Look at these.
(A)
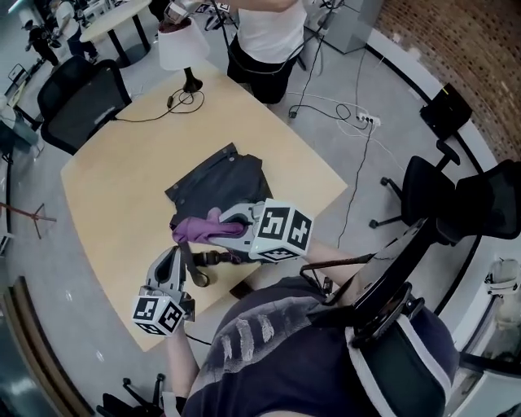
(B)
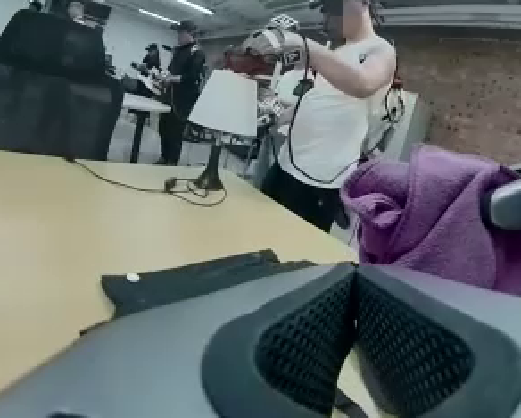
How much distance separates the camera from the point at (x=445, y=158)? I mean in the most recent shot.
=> 13.1 centimeters
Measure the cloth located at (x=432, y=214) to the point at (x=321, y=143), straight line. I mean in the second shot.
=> 81.4 centimeters
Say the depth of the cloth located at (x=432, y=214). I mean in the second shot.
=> 12.3 centimeters
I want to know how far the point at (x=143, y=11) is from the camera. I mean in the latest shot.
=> 471.3 centimeters
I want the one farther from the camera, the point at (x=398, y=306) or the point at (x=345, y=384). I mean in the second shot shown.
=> the point at (x=345, y=384)
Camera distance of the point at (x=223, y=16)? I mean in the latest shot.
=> 460.2 centimeters
